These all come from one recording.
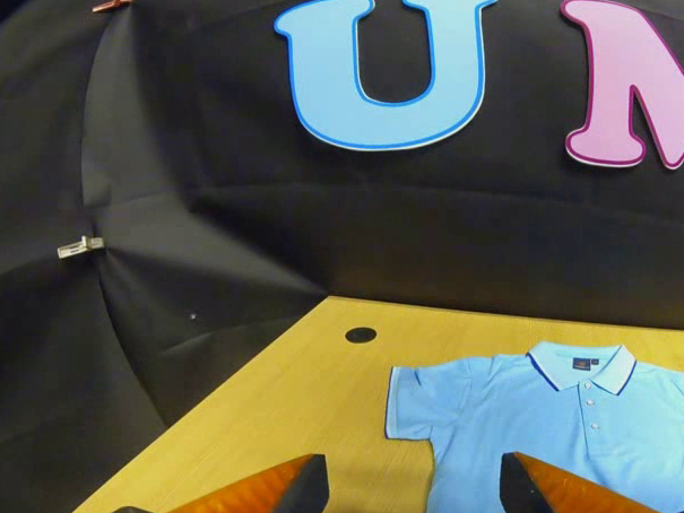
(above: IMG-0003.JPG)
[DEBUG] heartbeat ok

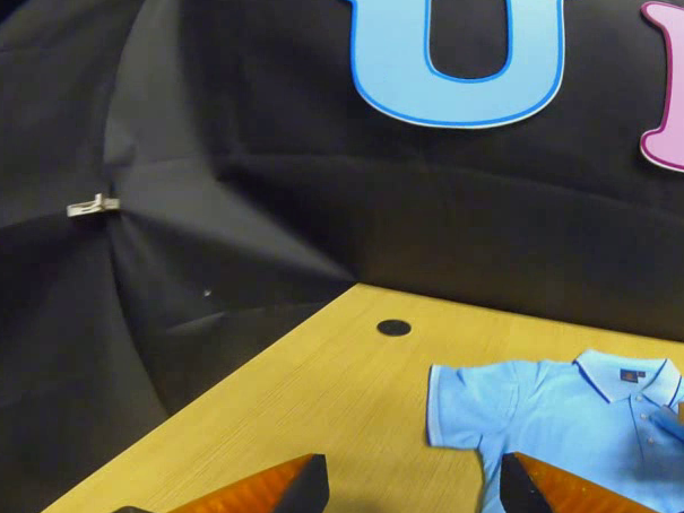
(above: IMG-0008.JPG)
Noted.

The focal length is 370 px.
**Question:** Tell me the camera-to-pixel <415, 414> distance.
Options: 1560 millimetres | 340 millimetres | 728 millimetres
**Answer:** 340 millimetres

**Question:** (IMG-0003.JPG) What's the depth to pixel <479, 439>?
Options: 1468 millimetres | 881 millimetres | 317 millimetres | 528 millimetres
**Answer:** 317 millimetres

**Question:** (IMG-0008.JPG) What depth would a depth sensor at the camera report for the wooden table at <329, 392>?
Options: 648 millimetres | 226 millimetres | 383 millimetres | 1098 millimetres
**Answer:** 383 millimetres

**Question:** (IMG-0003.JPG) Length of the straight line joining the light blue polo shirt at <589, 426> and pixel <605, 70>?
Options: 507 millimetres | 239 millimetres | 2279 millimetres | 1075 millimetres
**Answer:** 507 millimetres

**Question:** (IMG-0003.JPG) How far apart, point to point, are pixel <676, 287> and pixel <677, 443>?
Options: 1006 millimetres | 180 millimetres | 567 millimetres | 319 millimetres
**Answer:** 319 millimetres

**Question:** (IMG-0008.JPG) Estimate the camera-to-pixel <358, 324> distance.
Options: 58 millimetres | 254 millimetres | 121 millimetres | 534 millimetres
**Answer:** 534 millimetres

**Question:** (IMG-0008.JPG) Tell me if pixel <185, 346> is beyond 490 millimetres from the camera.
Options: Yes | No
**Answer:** Yes

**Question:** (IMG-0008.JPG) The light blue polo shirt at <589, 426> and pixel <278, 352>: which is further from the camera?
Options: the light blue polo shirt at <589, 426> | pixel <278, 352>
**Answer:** pixel <278, 352>

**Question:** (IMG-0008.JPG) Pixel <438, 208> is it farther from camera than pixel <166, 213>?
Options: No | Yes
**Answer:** No

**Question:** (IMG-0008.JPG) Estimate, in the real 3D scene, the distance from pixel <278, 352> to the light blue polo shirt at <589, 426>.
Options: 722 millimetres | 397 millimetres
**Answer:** 397 millimetres

